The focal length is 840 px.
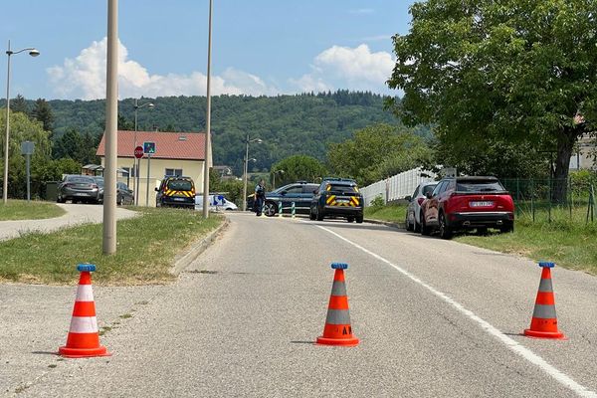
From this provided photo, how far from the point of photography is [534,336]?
8.71m

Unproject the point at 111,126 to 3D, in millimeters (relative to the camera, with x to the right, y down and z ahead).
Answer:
(-3042, -1176, 13727)

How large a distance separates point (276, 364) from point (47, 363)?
1880 mm

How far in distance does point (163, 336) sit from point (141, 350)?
2.49ft

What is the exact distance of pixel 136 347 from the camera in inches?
306

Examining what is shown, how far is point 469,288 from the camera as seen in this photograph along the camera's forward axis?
12.8 meters

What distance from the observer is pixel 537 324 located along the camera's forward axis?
347 inches

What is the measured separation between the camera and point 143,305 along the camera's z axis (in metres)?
10.4

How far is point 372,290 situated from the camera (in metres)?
12.3

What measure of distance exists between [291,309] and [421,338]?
225 centimetres

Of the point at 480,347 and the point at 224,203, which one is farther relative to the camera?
the point at 224,203

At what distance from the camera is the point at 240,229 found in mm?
27297

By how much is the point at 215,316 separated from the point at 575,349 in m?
3.96

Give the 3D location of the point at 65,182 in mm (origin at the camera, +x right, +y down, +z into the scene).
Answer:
(-11745, -826, 42375)

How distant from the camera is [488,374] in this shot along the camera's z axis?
6.87 m

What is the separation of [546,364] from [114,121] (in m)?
8.70

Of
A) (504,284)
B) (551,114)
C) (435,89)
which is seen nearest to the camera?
(504,284)

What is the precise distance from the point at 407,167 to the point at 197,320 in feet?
219

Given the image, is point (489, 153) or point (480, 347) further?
point (489, 153)

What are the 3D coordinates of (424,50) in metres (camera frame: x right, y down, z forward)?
(4.83, -5.71, 32.31)

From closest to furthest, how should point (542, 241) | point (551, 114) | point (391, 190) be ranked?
point (542, 241), point (551, 114), point (391, 190)

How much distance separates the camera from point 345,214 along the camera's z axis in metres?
37.1
